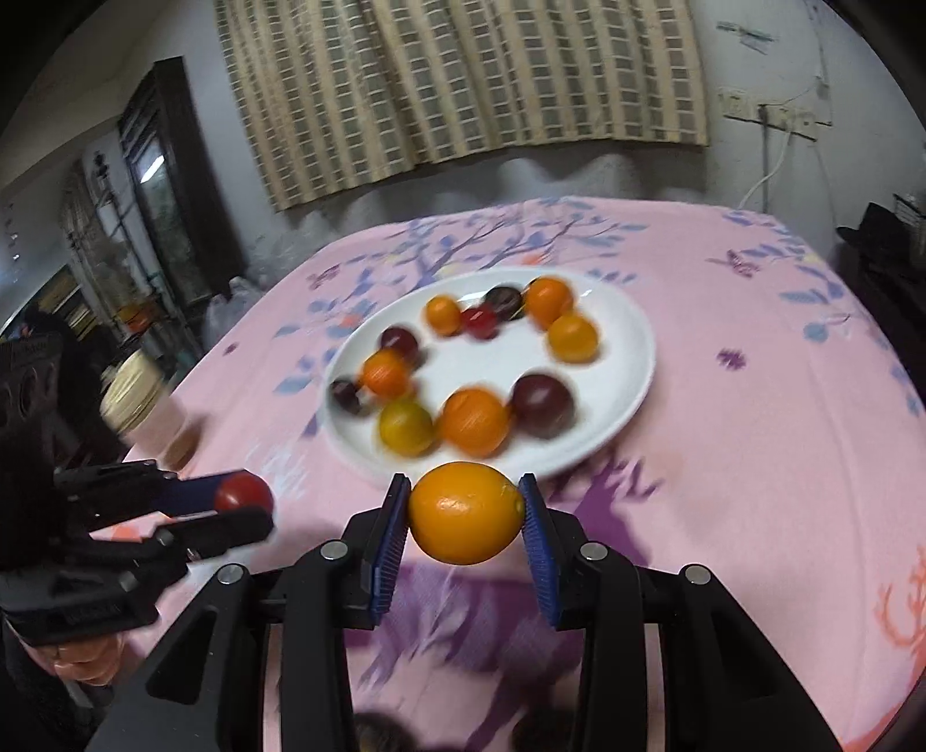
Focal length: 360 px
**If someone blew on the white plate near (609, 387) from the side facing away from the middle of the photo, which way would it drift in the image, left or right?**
left

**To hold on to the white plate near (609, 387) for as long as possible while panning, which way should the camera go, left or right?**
right

